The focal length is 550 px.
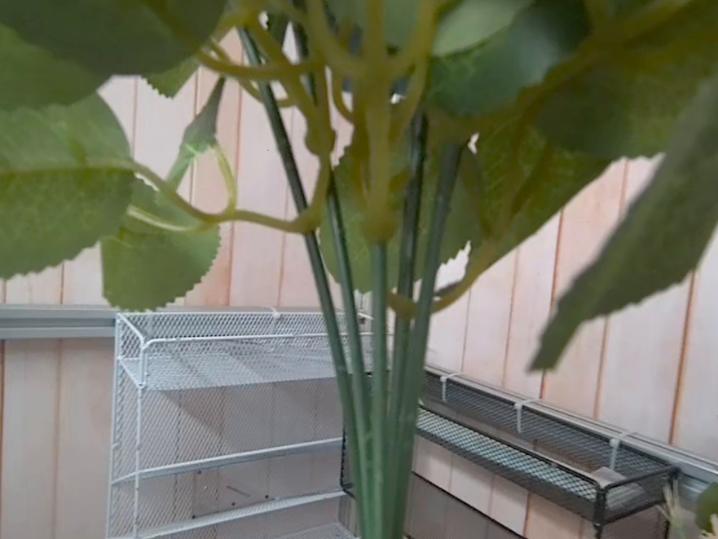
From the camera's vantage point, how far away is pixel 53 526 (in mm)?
612

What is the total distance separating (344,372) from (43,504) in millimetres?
670

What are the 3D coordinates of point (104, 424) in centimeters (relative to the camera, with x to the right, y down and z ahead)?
(-29.4, 17.0, 63.7)

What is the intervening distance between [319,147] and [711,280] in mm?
502

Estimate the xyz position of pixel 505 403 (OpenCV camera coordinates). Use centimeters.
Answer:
(16.2, 14.0, 59.2)

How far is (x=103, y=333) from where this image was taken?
60.5 cm

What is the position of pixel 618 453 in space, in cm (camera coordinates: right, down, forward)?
(23.1, 15.4, 47.0)

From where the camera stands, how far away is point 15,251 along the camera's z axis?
80 mm

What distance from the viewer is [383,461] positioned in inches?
3.02

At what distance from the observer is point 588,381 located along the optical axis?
55.5 centimetres

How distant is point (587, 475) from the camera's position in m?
0.39

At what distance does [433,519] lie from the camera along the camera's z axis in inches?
28.28

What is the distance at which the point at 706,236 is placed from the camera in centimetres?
6.6

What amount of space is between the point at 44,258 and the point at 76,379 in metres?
0.61

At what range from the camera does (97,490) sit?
0.64 m
